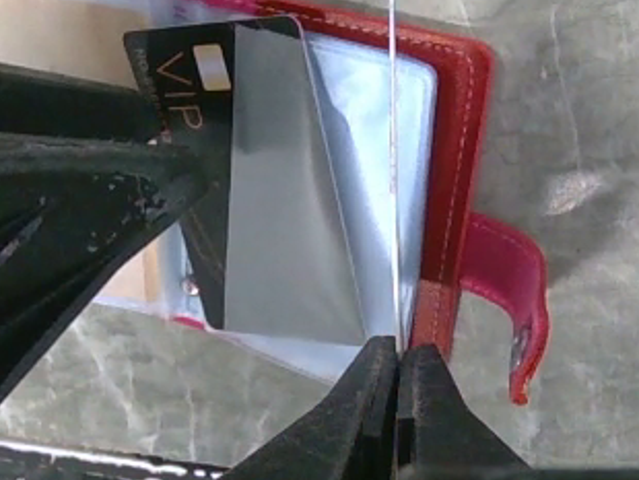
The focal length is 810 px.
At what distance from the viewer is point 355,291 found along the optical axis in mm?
207

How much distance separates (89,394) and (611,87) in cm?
21.4

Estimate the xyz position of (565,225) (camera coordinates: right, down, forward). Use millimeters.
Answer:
(57, -3, 182)

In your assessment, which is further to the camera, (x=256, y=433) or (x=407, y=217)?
(x=256, y=433)

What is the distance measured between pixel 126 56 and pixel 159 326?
0.091 meters

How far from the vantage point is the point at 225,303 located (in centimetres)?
23.2

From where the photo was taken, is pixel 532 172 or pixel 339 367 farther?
pixel 339 367

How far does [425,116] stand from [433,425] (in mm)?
94

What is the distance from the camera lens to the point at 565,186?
17.8 cm

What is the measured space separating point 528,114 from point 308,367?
3.84 inches

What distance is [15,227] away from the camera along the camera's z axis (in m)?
0.171

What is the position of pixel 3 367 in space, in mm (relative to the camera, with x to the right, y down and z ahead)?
(-64, 26, 176)

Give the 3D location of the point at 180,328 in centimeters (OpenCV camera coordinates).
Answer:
(-4.3, 2.8, 26.2)

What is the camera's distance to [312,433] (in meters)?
0.098

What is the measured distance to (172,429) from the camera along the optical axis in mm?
286

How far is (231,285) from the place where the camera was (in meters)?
0.228

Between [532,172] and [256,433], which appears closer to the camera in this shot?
[532,172]

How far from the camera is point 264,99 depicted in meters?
0.197

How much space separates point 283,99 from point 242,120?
0.046 ft

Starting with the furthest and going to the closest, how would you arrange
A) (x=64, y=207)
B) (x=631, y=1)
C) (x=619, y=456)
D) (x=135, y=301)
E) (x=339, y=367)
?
(x=135, y=301)
(x=339, y=367)
(x=619, y=456)
(x=64, y=207)
(x=631, y=1)

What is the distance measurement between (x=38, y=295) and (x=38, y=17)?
79mm

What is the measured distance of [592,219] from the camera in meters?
0.179

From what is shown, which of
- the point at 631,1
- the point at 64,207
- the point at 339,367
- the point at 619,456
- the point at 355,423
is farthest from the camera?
the point at 339,367
